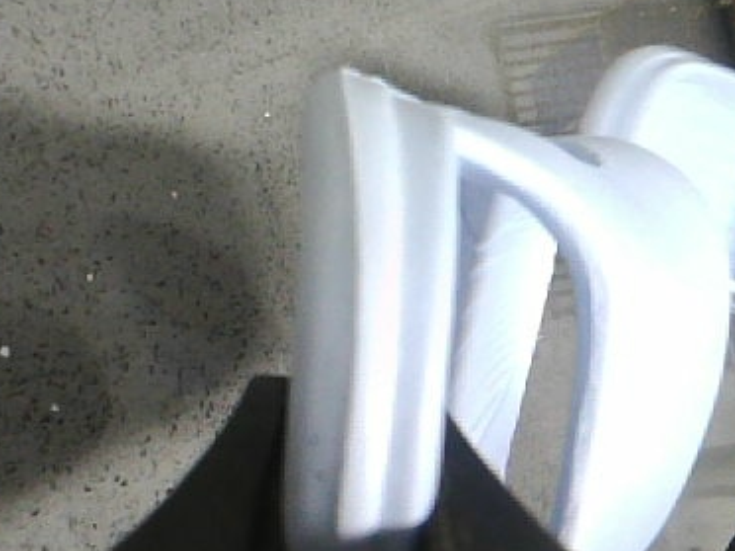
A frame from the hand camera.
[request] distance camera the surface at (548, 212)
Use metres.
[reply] 0.143
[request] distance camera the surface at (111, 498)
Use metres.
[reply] 0.286
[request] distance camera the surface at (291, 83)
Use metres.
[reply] 0.423
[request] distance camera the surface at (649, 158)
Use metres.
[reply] 0.195
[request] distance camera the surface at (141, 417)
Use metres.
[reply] 0.303
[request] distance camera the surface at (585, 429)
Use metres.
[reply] 0.158
